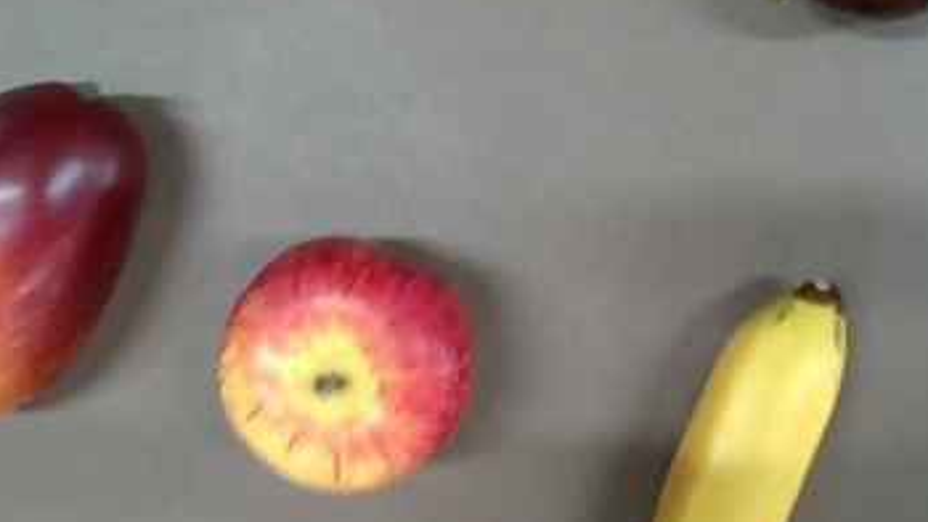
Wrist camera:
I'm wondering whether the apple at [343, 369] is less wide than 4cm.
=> Nope.
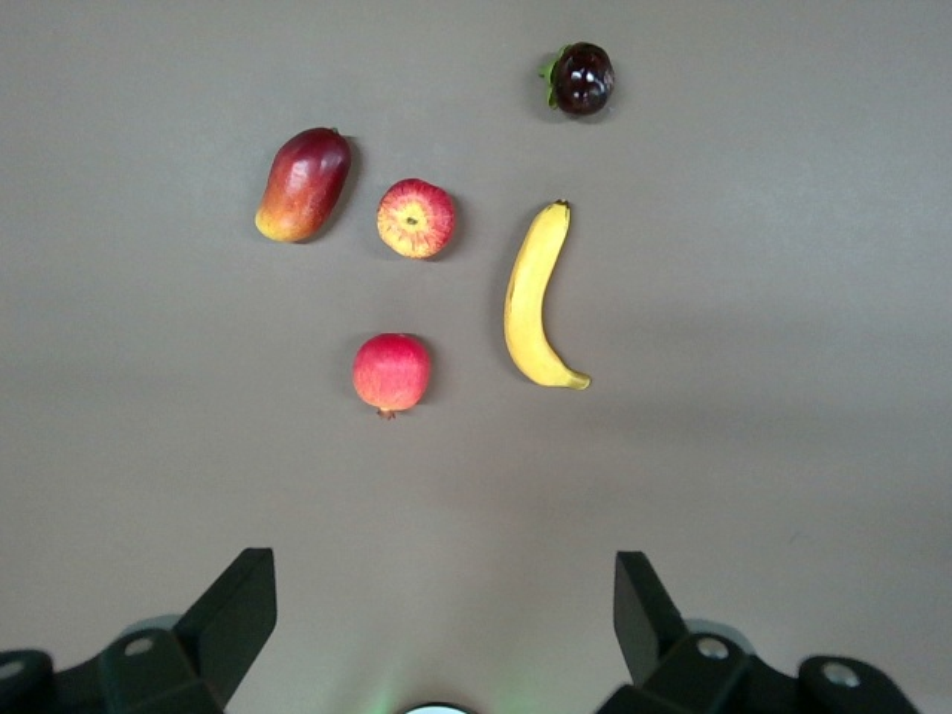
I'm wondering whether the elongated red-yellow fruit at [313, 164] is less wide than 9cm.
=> Yep.
